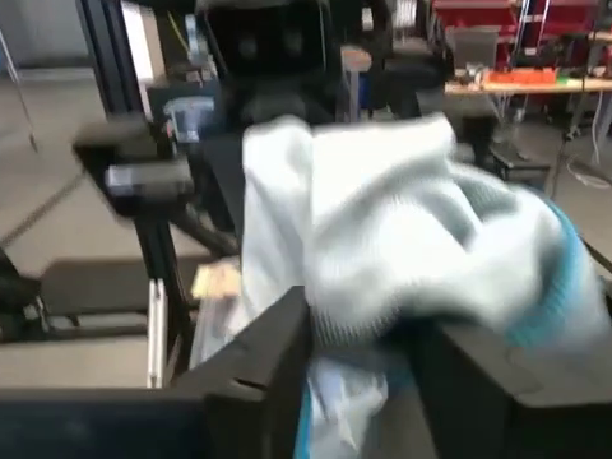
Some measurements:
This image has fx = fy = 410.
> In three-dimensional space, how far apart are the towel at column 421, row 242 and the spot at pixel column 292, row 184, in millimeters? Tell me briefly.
About 40 millimeters apart.
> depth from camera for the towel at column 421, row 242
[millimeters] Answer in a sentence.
It's about 90 millimeters away.
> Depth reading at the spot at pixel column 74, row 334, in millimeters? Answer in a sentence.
Its depth is about 659 millimeters.
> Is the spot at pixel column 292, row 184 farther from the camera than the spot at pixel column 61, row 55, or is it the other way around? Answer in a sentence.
The farther one is the spot at pixel column 61, row 55.
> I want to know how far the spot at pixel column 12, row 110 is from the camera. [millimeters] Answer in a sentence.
It's roughly 4386 millimeters from the lens.
